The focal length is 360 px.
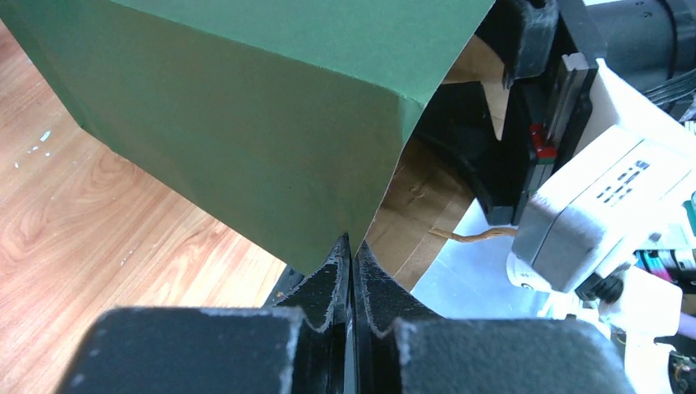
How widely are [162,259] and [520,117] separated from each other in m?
0.275

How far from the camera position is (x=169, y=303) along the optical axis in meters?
0.283

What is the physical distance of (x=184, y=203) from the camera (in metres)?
0.300

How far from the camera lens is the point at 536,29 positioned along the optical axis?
0.362ft

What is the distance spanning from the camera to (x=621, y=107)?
0.110 meters

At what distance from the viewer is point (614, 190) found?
0.098m

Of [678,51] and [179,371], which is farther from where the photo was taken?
[678,51]

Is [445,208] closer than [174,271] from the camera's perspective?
Yes

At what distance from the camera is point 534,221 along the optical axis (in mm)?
106

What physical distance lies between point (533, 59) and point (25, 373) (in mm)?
336

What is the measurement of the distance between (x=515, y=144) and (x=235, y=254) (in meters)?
0.249

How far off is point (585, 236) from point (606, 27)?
0.106 metres

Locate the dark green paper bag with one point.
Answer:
(246, 123)

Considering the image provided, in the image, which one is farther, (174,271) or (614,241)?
(174,271)

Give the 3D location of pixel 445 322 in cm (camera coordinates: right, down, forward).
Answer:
(0.9, 1.2, 3.4)

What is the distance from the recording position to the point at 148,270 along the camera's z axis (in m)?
0.277

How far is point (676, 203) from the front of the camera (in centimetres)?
9.9

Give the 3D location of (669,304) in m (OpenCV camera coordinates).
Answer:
(0.107, 0.035, 0.119)
